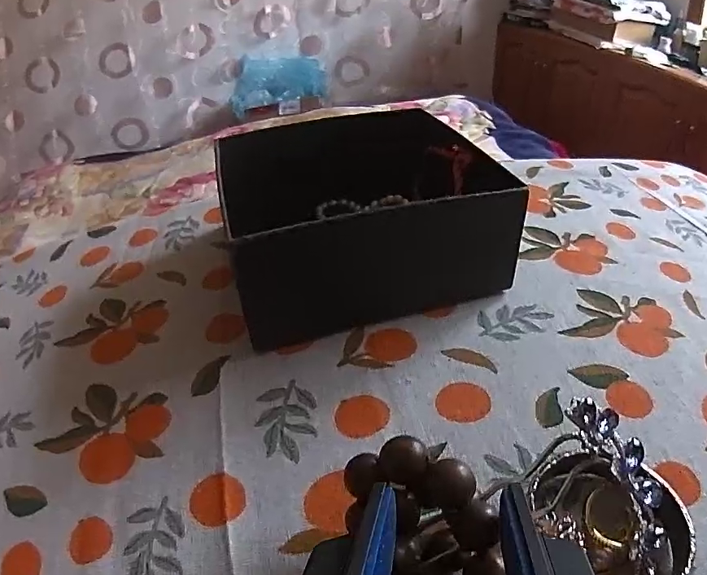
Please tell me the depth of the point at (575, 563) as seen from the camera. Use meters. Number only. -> 0.076
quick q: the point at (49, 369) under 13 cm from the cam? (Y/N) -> N
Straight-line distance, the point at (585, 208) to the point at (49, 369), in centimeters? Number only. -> 33.7
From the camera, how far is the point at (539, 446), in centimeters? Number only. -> 16.4
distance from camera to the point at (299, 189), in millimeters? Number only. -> 301
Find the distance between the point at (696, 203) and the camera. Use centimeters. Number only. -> 33.3
